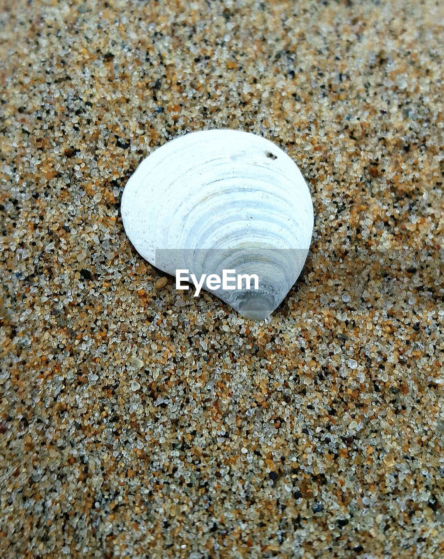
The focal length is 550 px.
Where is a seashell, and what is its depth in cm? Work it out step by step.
Pixel: (223, 213)
Edge pixels: (138, 168), (305, 257)
Span in the image = √((305 − 138)² + (257 − 168)²) = 189 px
Physical span ≈ 2.1 cm
Distance from the camera = focal length × physical span / span in the image = 550 × 2.1 / 189 = 6.1 cm
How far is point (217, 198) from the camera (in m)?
0.06
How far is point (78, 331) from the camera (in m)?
0.06
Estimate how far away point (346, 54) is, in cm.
7.0
